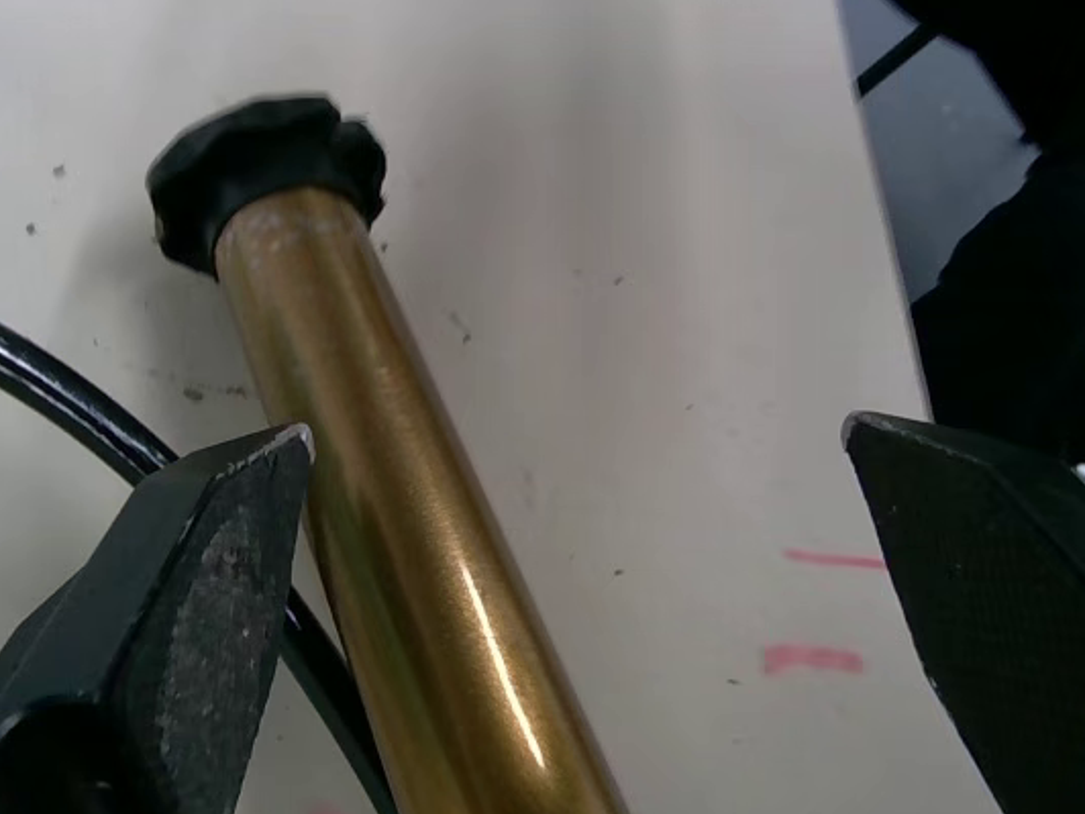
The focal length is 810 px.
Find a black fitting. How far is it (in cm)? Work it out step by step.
Location: (266, 147)
Edge pixels: (155, 212), (375, 142)
Apparent span = √((375 − 155)² + (212 − 142)²) = 231 px
Actual span ≈ 4.3 cm
Depth = focal length × actual span ÷ apparent span = 810 × 4.3 ÷ 231 = 15.1 cm
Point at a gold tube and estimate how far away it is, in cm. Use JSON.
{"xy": [492, 759], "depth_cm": 10.3}
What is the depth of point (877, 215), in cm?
22.1
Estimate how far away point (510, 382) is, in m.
0.172
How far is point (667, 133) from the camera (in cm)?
22.0
